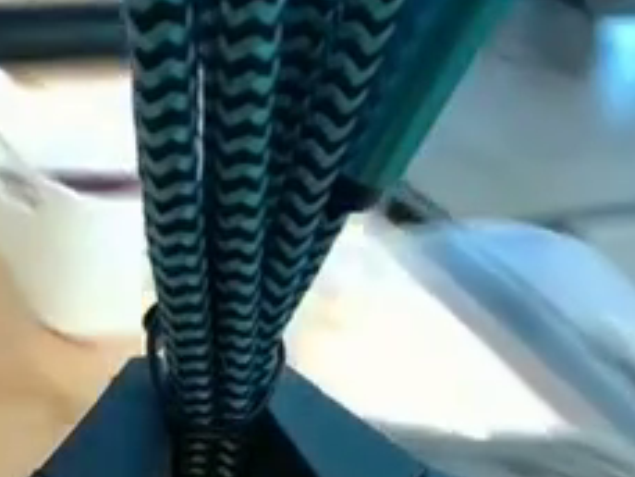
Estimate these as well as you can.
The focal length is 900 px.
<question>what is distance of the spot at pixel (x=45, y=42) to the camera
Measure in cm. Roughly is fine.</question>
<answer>About 61 cm</answer>
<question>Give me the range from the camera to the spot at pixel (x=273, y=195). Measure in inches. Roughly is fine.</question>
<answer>About 3 in</answer>
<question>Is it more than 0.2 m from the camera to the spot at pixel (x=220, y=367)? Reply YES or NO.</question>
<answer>NO</answer>
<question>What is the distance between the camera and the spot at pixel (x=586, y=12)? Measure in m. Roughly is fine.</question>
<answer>About 3.54 m</answer>
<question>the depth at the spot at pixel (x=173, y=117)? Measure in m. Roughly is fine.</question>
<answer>About 0.07 m</answer>
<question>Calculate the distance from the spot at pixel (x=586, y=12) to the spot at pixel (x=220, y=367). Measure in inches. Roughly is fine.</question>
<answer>About 145 in</answer>
